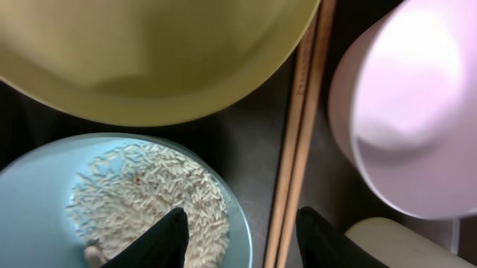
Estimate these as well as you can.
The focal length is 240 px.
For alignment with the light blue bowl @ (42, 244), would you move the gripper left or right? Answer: left
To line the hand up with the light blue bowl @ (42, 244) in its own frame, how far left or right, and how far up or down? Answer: left by 102 millimeters and down by 34 millimeters
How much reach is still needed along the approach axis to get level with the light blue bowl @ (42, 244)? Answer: about 16 millimeters
